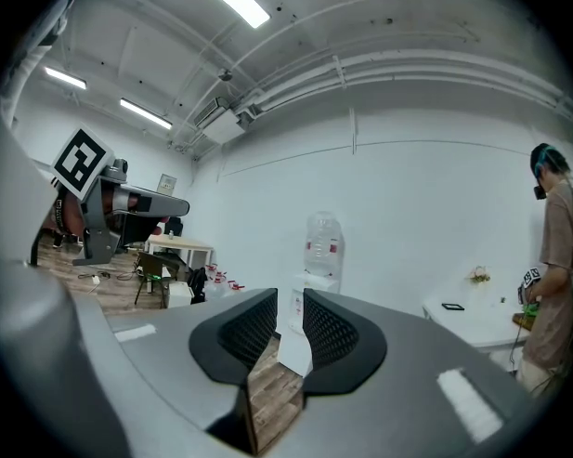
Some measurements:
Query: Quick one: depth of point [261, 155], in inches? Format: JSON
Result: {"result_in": 75.6}
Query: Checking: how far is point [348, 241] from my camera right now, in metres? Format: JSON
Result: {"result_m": 1.098}
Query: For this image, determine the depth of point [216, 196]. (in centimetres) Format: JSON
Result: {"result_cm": 247.3}
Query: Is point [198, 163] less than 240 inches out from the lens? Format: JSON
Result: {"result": true}
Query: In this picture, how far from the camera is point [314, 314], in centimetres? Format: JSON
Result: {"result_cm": 9.5}
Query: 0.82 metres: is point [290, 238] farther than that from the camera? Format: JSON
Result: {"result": true}
